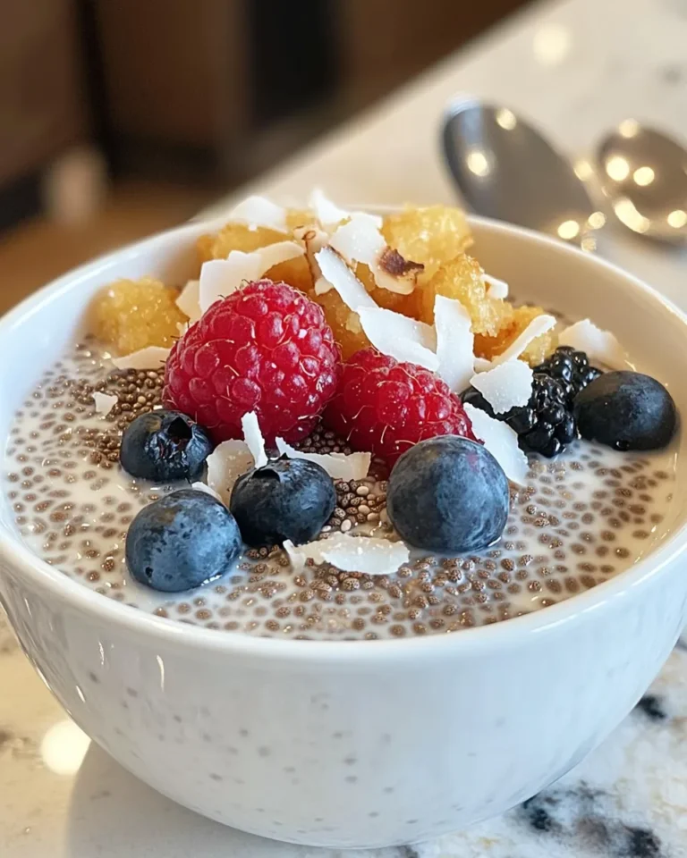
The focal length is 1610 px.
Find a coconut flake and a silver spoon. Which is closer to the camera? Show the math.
Coconut flake: at (351, 553), depth ~ 20.1 cm
Silver spoon: at (515, 172), depth ~ 35.5 cm
Depths: 20.1 < 35.5
Closer to the camera: coconut flake
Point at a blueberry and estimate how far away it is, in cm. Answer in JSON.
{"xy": [448, 496], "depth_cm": 19.9}
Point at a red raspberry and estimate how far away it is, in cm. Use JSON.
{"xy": [256, 364], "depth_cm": 22.3}
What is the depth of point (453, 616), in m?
0.194
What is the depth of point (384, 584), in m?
0.199
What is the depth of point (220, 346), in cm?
22.4
